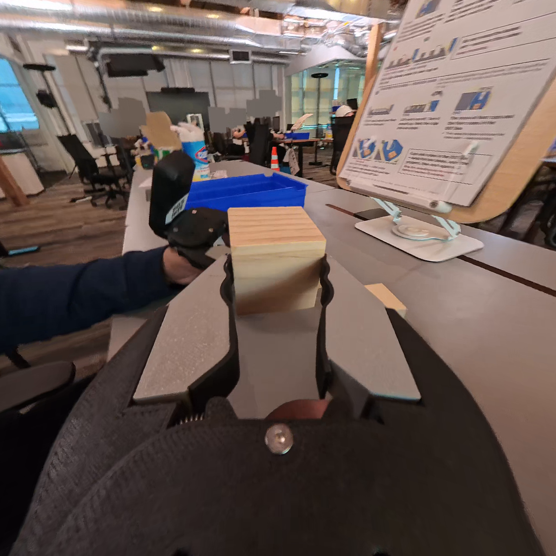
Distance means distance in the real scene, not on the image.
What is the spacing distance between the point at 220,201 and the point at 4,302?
353mm

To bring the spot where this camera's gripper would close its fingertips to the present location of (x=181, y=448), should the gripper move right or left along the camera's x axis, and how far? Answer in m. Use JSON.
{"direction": "left", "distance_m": 0.019}

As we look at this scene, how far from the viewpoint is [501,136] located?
1.010 feet

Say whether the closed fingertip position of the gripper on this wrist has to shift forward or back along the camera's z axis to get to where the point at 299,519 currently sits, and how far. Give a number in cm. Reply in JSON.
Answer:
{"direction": "back", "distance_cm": 11.3}

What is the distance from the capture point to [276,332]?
0.996 feet

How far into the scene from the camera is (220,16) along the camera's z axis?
4626mm

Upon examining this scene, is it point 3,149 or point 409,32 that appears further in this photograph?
point 3,149

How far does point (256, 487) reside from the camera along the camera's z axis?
4.3 centimetres

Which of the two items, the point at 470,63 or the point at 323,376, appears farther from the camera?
the point at 470,63

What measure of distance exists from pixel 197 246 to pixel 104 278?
16.0cm

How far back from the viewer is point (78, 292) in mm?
325

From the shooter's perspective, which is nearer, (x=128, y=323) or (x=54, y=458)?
(x=54, y=458)

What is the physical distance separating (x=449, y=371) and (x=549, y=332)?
13.93 inches

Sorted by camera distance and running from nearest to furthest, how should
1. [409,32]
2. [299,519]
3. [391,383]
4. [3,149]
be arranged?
[299,519], [391,383], [409,32], [3,149]

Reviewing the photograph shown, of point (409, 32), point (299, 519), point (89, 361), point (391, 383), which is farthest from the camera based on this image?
point (89, 361)

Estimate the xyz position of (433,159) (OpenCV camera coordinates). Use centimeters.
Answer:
(24.9, -19.0, 37.5)

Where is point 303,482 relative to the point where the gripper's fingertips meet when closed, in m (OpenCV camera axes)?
(0.005, 0.053, -0.109)

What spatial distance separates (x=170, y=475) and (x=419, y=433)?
5.4 cm

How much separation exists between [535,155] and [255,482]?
438mm

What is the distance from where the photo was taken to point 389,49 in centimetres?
44.9

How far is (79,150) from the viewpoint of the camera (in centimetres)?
338.7

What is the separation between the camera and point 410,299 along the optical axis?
0.345 meters

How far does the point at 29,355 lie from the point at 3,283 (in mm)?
1414

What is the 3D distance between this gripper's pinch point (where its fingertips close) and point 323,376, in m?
0.091

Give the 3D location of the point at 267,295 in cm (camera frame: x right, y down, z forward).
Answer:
(-0.6, 1.1, 13.8)

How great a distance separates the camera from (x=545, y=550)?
0.143m

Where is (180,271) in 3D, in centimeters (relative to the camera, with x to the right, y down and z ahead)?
(-13.8, -1.0, 33.1)
